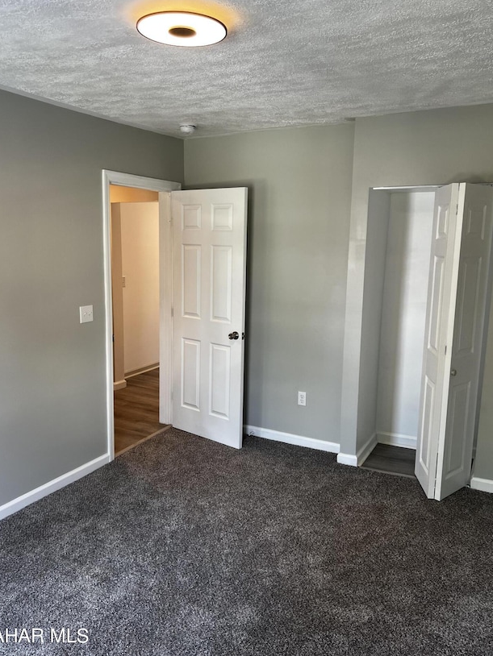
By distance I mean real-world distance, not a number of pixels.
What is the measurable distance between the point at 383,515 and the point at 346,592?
0.77 m

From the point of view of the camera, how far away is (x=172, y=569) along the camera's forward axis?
8.30ft

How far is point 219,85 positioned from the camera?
2587 millimetres

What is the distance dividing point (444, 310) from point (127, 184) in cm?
241

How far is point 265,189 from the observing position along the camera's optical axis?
3931 millimetres

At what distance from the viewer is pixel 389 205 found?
12.6ft

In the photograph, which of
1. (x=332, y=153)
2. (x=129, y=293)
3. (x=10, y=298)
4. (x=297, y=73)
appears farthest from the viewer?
(x=129, y=293)

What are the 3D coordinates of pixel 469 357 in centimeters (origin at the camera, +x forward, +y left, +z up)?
(318, -143, -19)

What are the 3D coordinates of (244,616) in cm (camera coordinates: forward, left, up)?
(221, 1, -129)

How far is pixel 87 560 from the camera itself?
2599 millimetres

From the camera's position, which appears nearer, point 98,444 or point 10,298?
point 10,298

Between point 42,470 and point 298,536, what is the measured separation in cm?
169

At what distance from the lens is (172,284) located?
4256 mm

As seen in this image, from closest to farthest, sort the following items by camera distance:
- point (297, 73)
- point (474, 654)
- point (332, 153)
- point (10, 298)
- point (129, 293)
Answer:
point (474, 654) → point (297, 73) → point (10, 298) → point (332, 153) → point (129, 293)

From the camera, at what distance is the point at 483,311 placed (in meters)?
3.19

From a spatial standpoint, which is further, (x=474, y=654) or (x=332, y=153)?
(x=332, y=153)

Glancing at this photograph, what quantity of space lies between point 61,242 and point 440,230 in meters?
2.42

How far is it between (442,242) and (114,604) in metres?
2.68

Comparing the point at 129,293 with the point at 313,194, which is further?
the point at 129,293

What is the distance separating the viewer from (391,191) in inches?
143

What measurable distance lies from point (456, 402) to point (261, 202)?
6.82 feet

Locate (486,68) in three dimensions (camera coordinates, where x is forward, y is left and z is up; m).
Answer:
(2.29, -1.12, 1.21)

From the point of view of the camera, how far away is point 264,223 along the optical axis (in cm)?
398
